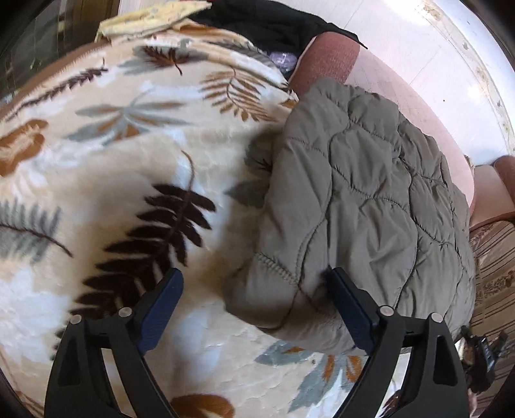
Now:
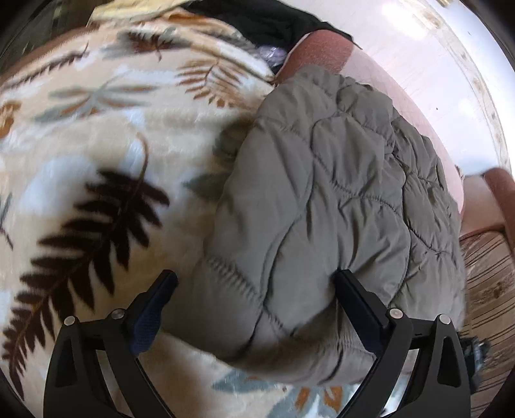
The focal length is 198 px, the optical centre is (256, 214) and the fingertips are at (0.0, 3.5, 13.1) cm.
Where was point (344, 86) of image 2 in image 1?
[354, 97]
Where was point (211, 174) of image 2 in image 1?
[246, 181]
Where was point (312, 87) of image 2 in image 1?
[326, 102]
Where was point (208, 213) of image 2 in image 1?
[248, 215]
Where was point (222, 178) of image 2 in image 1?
[256, 185]
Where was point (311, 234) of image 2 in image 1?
[330, 232]
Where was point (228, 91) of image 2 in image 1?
[249, 102]
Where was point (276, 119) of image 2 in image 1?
[299, 139]
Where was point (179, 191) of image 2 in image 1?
[222, 198]
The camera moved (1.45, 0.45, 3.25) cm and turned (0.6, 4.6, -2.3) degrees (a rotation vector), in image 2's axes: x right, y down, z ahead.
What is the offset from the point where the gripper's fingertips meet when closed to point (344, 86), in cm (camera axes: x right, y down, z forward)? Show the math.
In image 1: (354, 97)
Lens distortion: too large to triangulate
Estimated depth: about 19.4 cm
Right of the camera: about 11.2 cm
Down from the camera: about -16.2 cm
Offset = (right, down, depth) - fingertips = (11.2, -16.2, 19.4) - (0.0, 3.5, 13.1) = (11.2, -19.7, 6.3) cm
Between the fingers? no
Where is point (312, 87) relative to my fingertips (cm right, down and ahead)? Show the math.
In image 1: (326, 102)
Lens distortion: too large to triangulate
Estimated depth: about 17.6 cm
Right of the camera: about 6.1 cm
Down from the camera: about -13.8 cm
Offset = (right, down, depth) - fingertips = (6.1, -13.8, 17.6) - (0.0, 3.5, 13.1) = (6.1, -17.3, 4.5) cm
Between the fingers? no
